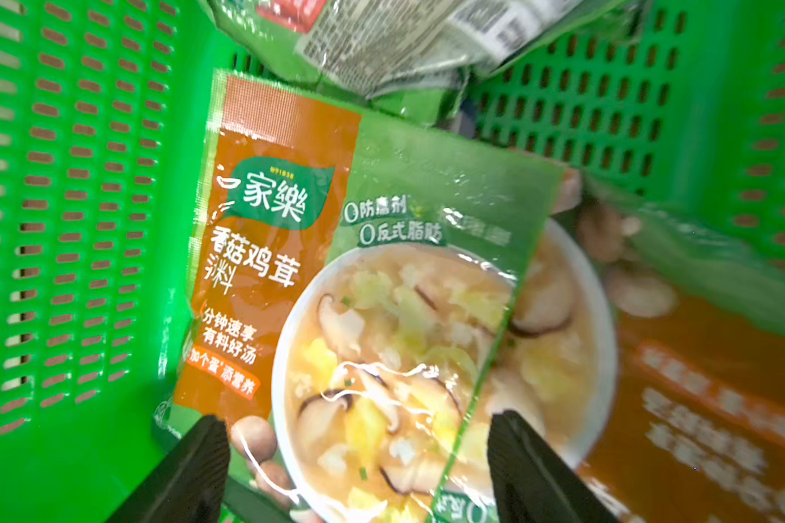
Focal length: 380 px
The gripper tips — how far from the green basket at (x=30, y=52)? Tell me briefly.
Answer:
Around 0.145 meters to the green basket at (x=30, y=52).
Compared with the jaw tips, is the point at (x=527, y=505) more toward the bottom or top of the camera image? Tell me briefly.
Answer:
The point at (x=527, y=505) is nearer the bottom of the camera image than the jaw tips.
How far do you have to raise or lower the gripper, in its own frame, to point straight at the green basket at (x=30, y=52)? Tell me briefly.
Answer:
It's 0.078 meters up.
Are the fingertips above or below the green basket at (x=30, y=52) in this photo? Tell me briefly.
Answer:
In the photo, the fingertips are below the green basket at (x=30, y=52).
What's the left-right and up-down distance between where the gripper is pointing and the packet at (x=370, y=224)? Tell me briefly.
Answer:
Approximately 0.002 meters right and 0.030 meters up.
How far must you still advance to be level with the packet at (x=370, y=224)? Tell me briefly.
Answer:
About 0.051 meters.
